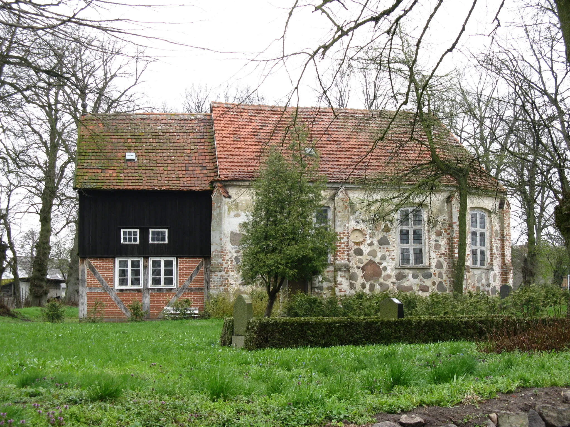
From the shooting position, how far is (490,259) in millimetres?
23438

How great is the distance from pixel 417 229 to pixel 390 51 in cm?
1667

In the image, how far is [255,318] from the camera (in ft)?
37.2

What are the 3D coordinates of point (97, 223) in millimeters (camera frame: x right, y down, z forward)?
(-7217, 370, 21859)

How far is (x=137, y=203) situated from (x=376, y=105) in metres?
14.2

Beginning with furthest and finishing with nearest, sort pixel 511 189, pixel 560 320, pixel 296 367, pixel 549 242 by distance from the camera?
pixel 549 242 > pixel 511 189 > pixel 560 320 > pixel 296 367

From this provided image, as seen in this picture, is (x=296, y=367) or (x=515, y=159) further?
(x=515, y=159)

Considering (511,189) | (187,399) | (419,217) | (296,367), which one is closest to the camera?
(187,399)

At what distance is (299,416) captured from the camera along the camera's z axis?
5.65m

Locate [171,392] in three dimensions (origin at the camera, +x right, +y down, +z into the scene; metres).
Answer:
(-1.26, 1.98, 6.27)

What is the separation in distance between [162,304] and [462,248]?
11.2m

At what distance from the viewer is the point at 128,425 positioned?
17.5 feet

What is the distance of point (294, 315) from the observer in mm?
16281

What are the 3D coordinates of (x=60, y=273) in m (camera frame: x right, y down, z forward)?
(-24.48, 6.57, 61.91)

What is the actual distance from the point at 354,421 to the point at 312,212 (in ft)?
37.5

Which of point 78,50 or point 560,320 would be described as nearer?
point 78,50

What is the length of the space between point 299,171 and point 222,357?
867cm

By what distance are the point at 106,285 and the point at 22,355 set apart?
12.9 meters

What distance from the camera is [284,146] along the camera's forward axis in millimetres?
20109

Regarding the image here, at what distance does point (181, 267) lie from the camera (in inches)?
865

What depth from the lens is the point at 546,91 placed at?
13.9 meters

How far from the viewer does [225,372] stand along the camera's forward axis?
663 centimetres

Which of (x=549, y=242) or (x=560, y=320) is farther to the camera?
(x=549, y=242)
